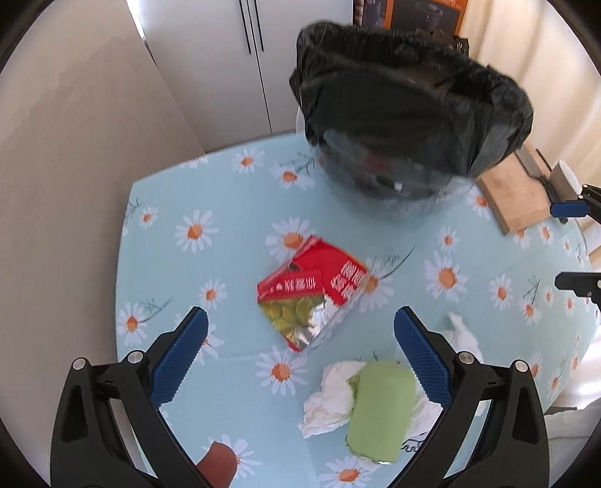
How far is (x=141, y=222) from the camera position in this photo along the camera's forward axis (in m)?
0.302

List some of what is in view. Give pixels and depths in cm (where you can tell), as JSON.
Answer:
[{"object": "black bag", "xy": [405, 124], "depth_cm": 13.3}, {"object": "wooden board", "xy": [514, 187]}, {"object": "daisy tablecloth", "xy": [210, 195], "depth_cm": 31.1}, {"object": "red snack wrapper", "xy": [308, 289], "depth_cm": 23.4}, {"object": "green packet", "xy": [379, 409], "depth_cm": 13.6}]

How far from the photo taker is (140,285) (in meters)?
0.259

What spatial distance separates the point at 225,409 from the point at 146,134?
605 mm

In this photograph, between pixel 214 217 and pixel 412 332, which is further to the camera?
pixel 214 217

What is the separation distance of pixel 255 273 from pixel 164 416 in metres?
0.222

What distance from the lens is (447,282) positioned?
239 millimetres

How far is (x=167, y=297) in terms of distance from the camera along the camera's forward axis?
251mm

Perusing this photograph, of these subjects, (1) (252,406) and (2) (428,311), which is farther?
(2) (428,311)

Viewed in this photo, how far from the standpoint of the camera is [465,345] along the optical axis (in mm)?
175

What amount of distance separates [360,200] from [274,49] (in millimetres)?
1081

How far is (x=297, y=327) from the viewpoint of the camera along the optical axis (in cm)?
21.9

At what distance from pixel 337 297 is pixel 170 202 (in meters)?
0.278

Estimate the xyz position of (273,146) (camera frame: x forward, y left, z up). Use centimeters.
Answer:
(34.5, 4.3, 15.6)

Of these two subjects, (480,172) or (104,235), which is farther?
(104,235)

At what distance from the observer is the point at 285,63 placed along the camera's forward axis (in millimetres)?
926

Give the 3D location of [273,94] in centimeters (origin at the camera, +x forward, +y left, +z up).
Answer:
(109.1, 14.8, 83.9)

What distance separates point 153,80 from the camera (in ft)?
1.525
